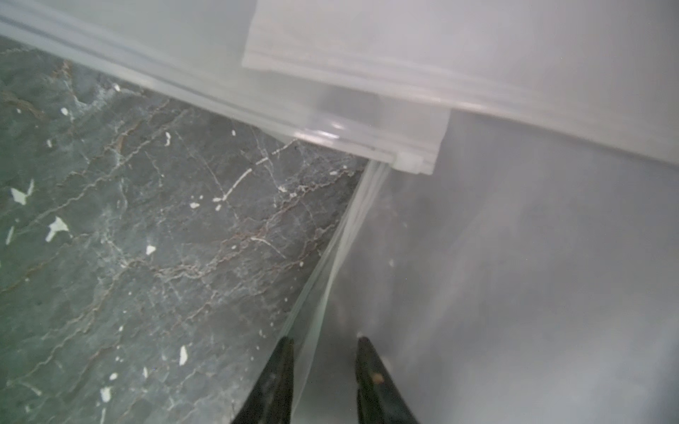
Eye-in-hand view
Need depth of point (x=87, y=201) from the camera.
approx. 10.9 centimeters
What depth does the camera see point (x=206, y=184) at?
approx. 10.7 centimeters
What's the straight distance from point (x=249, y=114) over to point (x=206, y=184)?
approx. 3.5 centimeters
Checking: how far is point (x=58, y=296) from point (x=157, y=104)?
approx. 9.2 centimeters
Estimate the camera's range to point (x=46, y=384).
approx. 10.3 centimeters
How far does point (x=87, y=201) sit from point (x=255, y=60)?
approx. 9.8 centimeters
